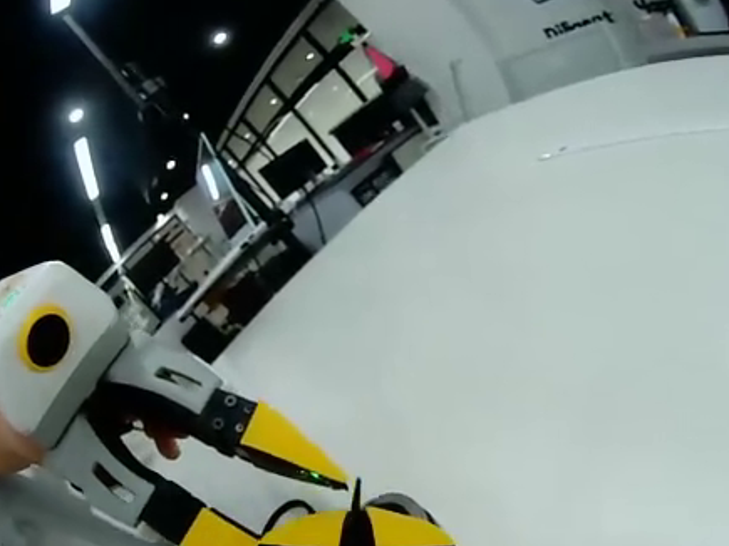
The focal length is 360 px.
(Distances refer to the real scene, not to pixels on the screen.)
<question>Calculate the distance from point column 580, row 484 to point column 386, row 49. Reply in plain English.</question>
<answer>Just about 256.1 cm.</answer>
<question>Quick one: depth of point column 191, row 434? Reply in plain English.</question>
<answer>I'd estimate 13.4 cm.</answer>
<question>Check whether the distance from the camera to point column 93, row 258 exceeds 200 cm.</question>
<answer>yes</answer>
